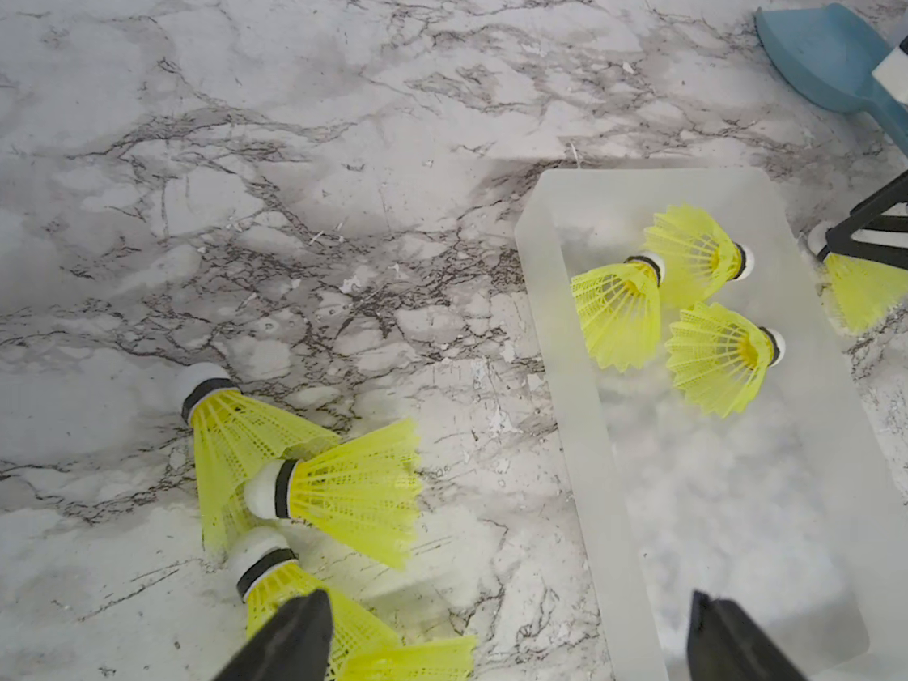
> If I wanted my jaws lined up with the neon yellow shuttlecock at 722,353, how far would I slide sideways in cm?
right 13
> How far must the end effector move forward until its tips are level with the neon yellow shuttlecock at 722,353 in cm?
23
